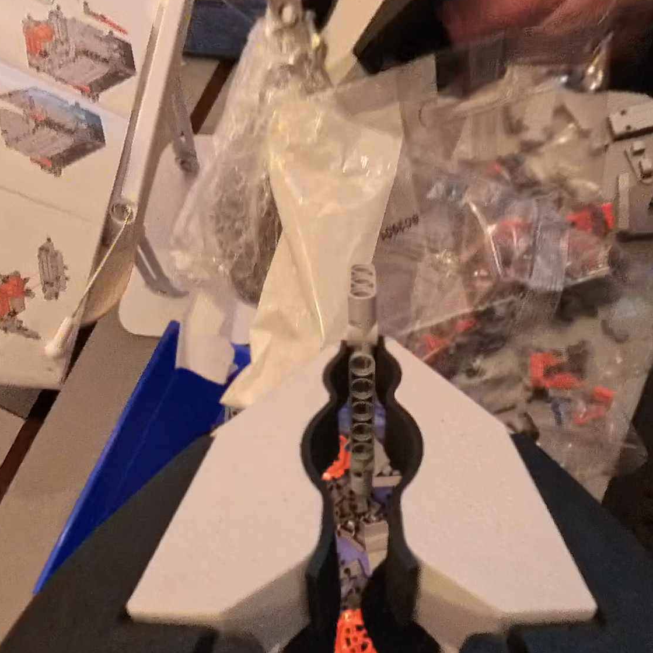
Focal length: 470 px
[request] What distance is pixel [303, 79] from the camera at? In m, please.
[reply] 0.198 meters
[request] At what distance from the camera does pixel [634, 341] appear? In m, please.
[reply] 0.362 meters
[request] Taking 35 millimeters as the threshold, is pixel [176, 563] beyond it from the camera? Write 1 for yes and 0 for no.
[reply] 1
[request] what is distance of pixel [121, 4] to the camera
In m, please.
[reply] 0.348 meters
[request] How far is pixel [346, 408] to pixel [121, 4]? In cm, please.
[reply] 33.4 centimeters
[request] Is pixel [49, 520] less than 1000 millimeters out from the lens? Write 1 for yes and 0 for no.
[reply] 1
